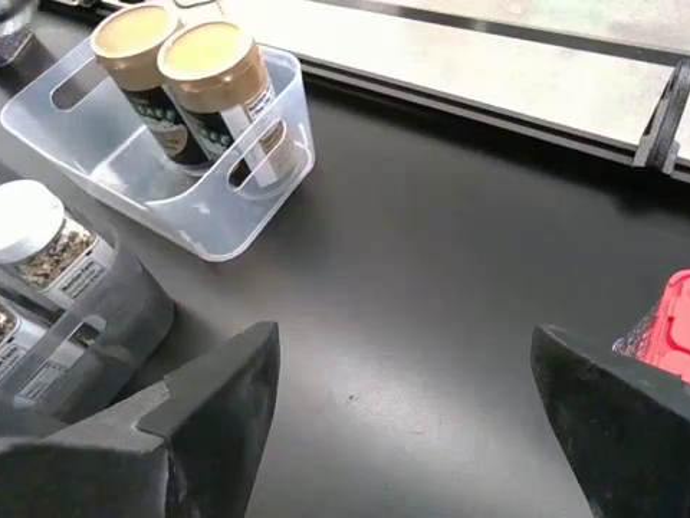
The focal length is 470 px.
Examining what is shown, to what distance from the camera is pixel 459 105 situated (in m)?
0.362

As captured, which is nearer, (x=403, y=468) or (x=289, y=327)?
(x=403, y=468)

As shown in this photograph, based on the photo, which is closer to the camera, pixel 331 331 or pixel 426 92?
pixel 331 331

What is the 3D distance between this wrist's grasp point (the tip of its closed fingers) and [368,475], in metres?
0.175

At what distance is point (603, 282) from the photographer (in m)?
0.284

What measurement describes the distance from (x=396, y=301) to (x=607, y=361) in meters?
0.225

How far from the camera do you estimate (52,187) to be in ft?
1.426

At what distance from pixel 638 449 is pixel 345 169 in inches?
12.82

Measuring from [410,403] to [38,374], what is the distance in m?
0.197

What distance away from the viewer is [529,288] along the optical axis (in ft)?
0.960

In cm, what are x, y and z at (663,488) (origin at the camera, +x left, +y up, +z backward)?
(-4.6, -3.3, -6.6)

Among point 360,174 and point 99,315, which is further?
point 360,174

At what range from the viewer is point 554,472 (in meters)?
0.236

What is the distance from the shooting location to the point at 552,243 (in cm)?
30.5

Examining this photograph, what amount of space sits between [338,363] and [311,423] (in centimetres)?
3.9

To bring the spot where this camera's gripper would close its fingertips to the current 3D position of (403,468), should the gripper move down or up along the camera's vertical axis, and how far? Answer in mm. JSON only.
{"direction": "down", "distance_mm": 93}

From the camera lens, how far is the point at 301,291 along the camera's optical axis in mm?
325

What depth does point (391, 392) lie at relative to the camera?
275 millimetres

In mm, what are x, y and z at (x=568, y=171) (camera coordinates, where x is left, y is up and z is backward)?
(-161, 63, -333)

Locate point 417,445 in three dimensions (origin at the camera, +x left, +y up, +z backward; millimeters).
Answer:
(-40, -102, -257)

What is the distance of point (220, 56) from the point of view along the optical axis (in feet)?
0.922

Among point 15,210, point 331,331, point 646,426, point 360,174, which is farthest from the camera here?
point 360,174

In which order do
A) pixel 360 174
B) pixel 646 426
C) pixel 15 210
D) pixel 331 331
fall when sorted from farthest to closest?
pixel 360 174, pixel 331 331, pixel 15 210, pixel 646 426

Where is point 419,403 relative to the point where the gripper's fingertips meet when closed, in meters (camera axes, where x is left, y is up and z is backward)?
(-0.028, -0.063, -0.160)

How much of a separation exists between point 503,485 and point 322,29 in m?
0.442

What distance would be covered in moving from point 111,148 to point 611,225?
1.346 feet

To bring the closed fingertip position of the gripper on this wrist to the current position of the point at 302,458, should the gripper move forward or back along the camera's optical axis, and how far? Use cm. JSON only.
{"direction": "forward", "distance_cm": 15.7}
